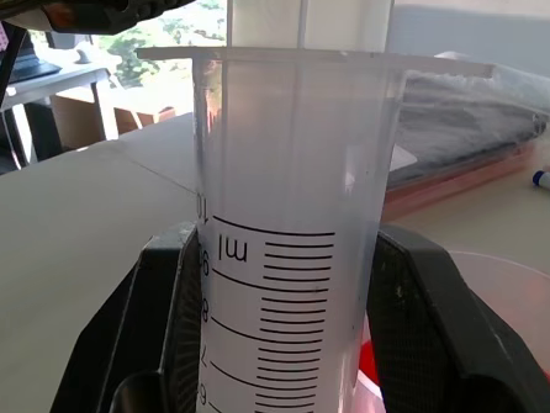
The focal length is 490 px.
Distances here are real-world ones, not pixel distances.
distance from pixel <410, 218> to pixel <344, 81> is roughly 0.403 m
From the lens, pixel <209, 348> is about 0.093 m away.
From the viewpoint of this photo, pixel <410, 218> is 0.460 m away.
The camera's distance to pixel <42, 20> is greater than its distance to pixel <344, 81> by 0.043 m.
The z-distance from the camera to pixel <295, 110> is 0.075 m.
